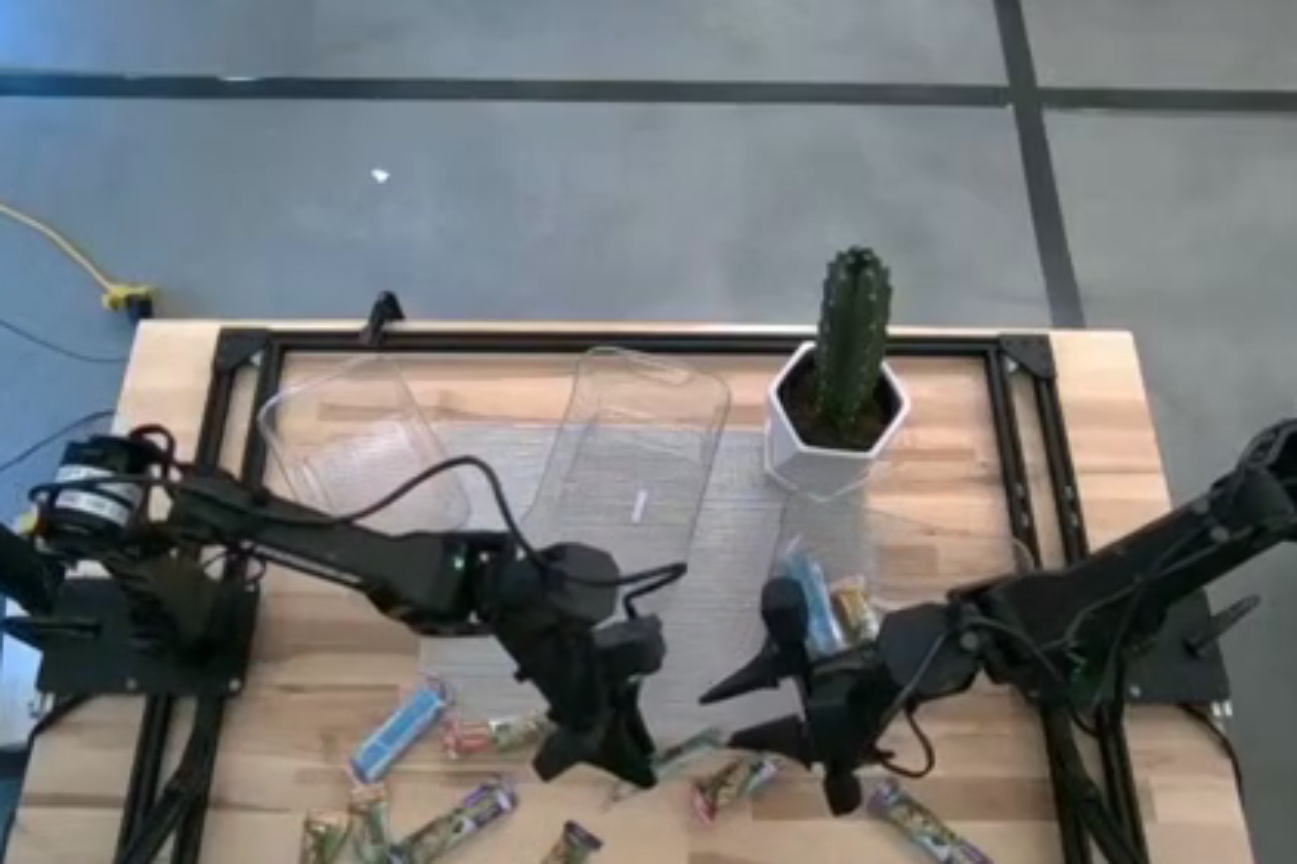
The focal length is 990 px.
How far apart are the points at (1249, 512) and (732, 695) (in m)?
0.391
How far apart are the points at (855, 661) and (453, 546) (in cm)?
32.6
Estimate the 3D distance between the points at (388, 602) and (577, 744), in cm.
17.7
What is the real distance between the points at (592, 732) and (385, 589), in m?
0.187
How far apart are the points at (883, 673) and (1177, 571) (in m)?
0.218
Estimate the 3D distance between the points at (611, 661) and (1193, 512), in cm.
43.5
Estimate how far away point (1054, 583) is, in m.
0.736
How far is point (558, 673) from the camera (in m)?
0.785
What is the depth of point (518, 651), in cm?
78.9
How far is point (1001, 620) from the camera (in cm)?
74.5
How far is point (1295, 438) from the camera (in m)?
0.719
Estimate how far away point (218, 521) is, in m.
0.669
